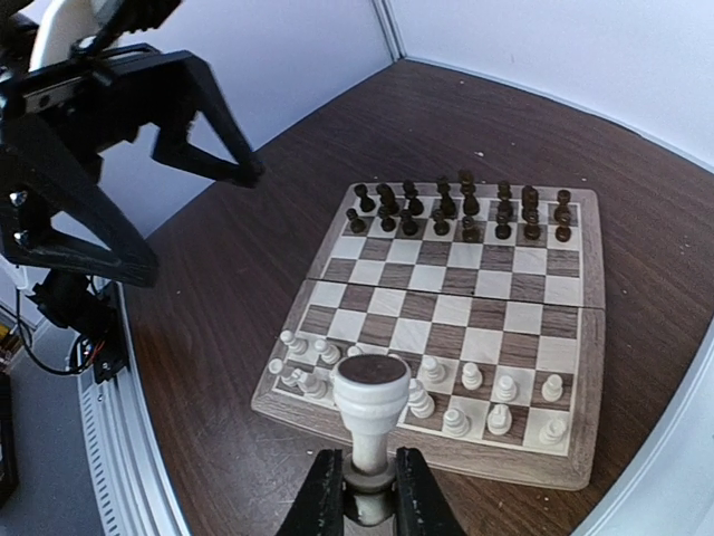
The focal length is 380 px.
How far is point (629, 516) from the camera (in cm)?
18.4
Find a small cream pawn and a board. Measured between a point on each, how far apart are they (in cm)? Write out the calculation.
Small cream pawn: at (296, 345), depth ≈ 33.1 cm
Board: at (514, 306), depth ≈ 29.7 cm
Difference in the image plane ≈ 19.0 cm
Depth difference = 33.1 − 29.7 = 3.4 cm
Straight-line distance = √(difference in the image plane² + depth difference²) = √(19.0² + 3.4²) = 19.3 cm
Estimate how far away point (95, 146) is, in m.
0.151
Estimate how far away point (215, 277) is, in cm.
48.0
